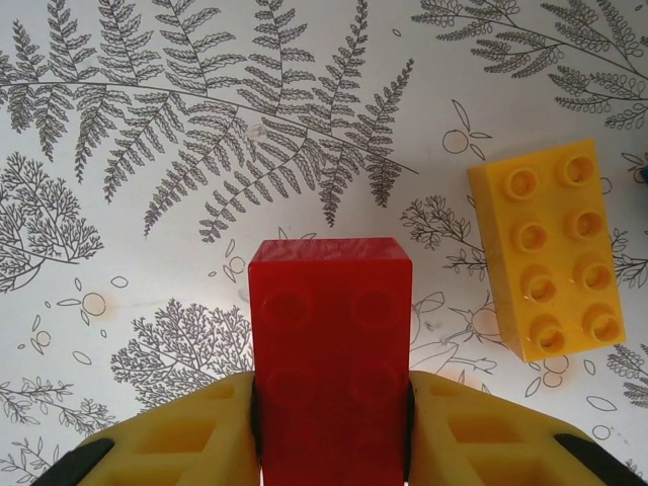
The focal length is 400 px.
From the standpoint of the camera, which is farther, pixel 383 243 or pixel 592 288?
pixel 592 288

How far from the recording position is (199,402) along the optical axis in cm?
7.6

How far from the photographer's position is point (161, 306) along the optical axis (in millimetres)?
147

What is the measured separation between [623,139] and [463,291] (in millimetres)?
73

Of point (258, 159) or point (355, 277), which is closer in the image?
point (355, 277)

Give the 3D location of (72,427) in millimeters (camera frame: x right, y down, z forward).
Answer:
(-102, 74, 156)

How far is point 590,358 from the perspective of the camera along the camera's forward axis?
141 mm

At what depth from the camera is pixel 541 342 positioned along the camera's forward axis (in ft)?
0.399

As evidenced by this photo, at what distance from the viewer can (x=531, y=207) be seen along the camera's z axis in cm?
11.6

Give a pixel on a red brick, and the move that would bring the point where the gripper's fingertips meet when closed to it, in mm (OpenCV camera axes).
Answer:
(332,334), offset (0, -17, -13)

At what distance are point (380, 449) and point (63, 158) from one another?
0.142 m

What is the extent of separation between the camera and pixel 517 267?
0.388ft

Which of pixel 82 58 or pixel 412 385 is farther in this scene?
pixel 82 58

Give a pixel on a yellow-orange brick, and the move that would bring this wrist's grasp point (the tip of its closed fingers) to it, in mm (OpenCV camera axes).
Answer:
(552, 253), offset (66, -32, 24)

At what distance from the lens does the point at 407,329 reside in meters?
0.080

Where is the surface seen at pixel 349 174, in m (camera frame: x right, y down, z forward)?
(0.008, -0.024, 0.137)

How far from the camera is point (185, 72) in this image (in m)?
0.135

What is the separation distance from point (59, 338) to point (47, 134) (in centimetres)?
7.7

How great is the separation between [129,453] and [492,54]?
0.145 m
